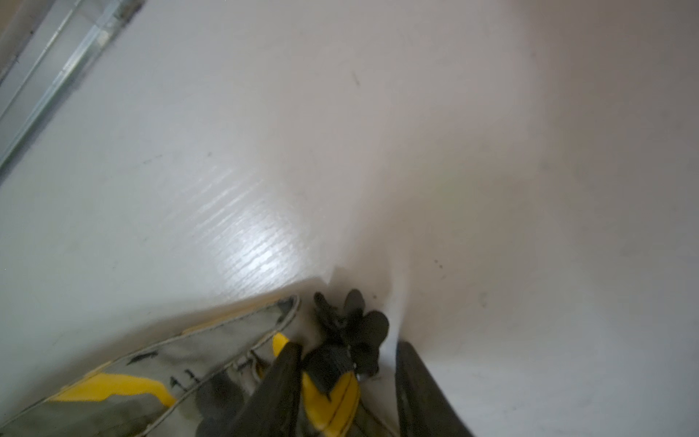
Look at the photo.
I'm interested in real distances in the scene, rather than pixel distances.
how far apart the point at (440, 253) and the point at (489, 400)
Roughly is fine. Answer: approx. 6 cm
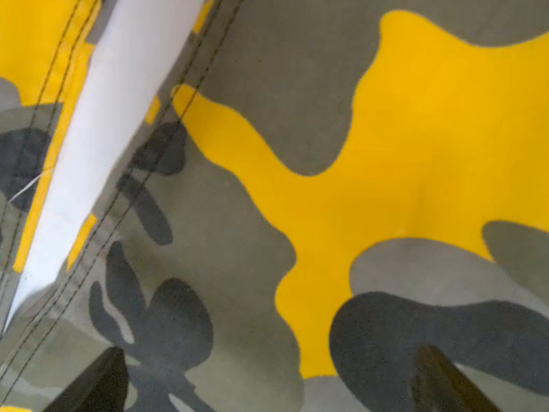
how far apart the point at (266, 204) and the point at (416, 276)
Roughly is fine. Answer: approx. 6 cm
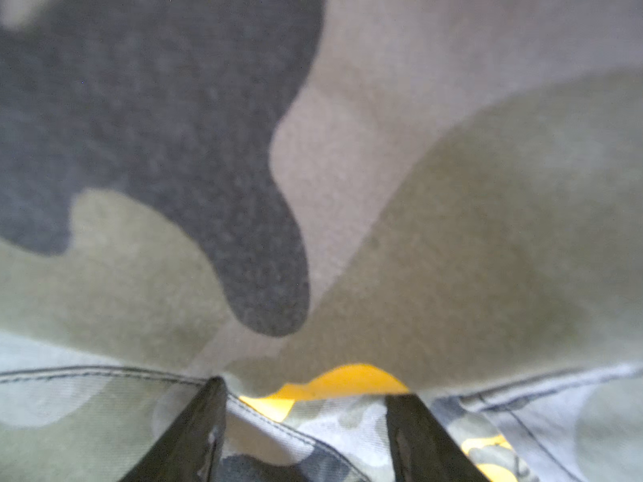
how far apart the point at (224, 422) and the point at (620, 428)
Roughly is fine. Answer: approx. 11 cm
